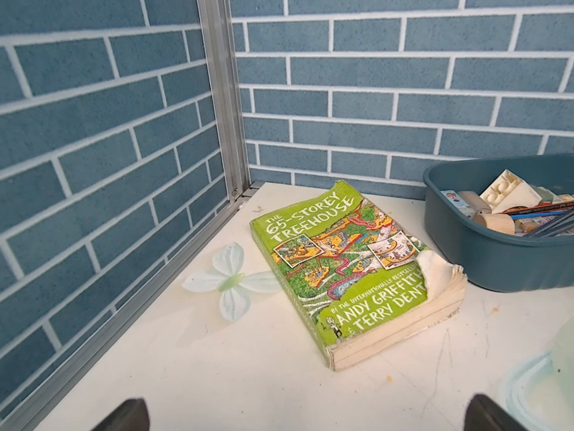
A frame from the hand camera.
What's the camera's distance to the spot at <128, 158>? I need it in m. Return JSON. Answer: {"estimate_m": 0.376}
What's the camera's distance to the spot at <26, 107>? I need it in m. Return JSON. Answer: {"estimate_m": 0.275}
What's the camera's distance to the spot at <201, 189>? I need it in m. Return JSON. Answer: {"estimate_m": 0.504}
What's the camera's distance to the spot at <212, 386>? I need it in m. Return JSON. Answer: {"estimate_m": 0.246}
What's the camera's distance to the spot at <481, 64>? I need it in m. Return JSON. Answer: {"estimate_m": 0.387}
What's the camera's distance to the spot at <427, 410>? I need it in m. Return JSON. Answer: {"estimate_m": 0.217}
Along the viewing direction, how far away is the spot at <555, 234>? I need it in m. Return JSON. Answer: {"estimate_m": 0.327}
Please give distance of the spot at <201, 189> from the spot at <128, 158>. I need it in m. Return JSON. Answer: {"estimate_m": 0.138}
